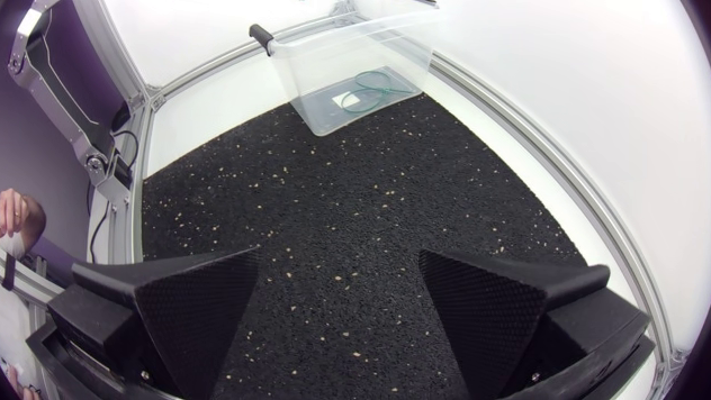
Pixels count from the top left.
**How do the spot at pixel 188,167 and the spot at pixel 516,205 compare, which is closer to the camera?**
spot at pixel 516,205

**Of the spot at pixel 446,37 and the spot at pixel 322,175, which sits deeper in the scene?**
spot at pixel 446,37

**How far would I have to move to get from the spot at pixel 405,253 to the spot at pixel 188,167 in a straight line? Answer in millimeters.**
400

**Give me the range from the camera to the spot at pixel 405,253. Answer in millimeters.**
295

